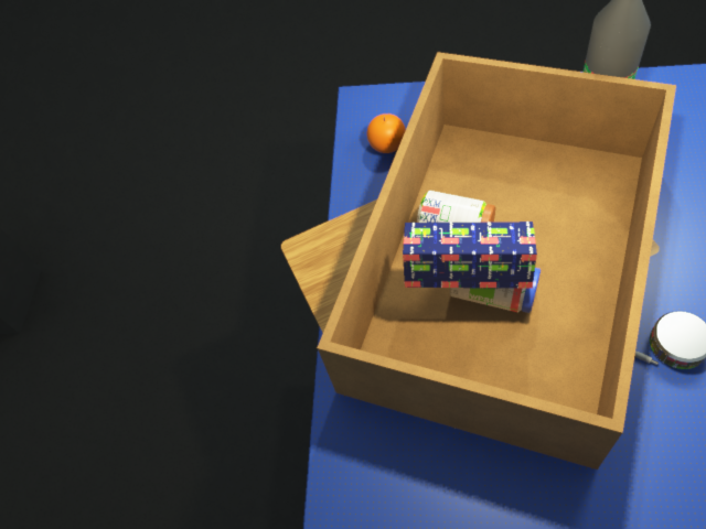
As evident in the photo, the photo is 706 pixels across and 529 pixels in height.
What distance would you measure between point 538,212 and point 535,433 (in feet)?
1.422

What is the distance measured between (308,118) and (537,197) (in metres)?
1.458

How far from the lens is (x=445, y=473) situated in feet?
3.163

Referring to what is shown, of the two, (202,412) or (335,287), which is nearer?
(335,287)

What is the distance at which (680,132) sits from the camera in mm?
1232

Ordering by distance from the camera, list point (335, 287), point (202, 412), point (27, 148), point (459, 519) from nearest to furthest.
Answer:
point (459, 519), point (335, 287), point (202, 412), point (27, 148)

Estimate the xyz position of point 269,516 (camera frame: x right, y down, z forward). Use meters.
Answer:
(-0.219, 0.662, 1.749)

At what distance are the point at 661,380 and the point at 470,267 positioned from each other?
1.107 feet

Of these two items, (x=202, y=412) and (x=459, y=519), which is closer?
(x=459, y=519)

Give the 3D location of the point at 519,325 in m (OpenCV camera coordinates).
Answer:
(0.268, 0.099, 1.067)

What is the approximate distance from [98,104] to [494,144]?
196.4 centimetres

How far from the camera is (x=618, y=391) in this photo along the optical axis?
32.37 inches

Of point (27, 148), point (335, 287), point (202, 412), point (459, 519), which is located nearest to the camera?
point (459, 519)

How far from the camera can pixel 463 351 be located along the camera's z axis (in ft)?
3.468

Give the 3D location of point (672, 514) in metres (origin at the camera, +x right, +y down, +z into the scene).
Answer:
(0.433, 0.339, 0.896)

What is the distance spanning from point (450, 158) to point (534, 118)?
0.553ft

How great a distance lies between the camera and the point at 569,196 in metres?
1.186

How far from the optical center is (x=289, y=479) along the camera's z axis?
179.2 cm

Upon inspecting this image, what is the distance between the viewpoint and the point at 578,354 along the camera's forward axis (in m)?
1.029

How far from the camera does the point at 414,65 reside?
2.570 m

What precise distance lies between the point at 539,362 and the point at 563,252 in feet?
0.682

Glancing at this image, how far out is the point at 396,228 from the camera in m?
1.130
